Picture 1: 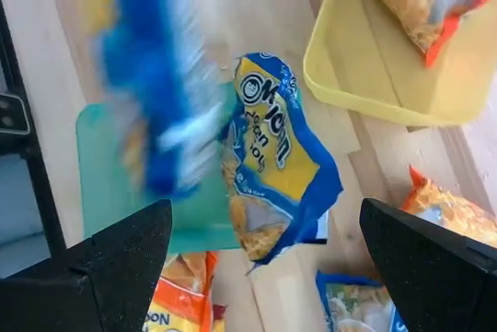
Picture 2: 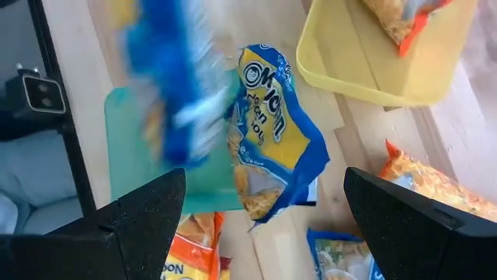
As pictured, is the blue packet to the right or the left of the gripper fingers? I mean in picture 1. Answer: right
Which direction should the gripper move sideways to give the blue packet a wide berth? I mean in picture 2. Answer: left
